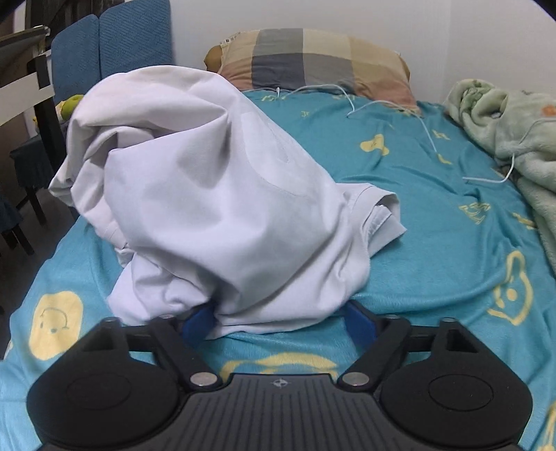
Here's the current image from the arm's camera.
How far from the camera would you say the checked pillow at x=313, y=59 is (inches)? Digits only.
29.2
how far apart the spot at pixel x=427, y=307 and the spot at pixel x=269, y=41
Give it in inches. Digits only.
38.7
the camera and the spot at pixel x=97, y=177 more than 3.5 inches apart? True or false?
true
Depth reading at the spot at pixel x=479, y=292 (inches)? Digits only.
6.7
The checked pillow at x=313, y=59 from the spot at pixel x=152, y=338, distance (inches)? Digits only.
37.2
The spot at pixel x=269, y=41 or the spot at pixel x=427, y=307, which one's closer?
spot at pixel x=427, y=307
